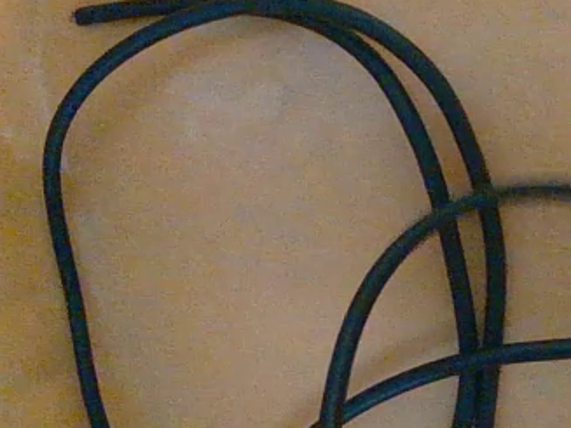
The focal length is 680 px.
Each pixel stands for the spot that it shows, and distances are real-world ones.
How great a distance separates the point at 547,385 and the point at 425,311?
0.02 meters

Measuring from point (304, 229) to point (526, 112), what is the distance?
0.137ft

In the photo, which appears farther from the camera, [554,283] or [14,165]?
[14,165]

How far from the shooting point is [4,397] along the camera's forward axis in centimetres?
11.6

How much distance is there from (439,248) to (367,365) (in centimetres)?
2.4

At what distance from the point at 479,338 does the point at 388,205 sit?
0.088ft

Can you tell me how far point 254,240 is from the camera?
0.12 metres

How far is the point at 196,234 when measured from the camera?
0.13 m

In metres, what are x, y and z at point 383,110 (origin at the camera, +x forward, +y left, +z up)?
(0.112, -0.016, 0.017)

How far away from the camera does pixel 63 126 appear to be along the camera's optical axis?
0.13 m

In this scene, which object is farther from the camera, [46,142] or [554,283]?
[46,142]

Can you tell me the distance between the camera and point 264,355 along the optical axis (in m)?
0.12

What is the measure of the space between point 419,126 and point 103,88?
0.06 meters

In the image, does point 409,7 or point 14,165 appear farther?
point 14,165

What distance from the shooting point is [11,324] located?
0.12 meters

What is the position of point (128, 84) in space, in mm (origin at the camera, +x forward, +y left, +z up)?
(127, 29, 24)

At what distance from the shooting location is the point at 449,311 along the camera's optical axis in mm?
112

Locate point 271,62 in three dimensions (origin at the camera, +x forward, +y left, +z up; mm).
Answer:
(118, 2, 26)

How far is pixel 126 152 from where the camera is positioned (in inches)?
5.06

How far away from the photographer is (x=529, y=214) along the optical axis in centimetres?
10.7

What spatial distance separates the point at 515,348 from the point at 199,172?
0.06 metres
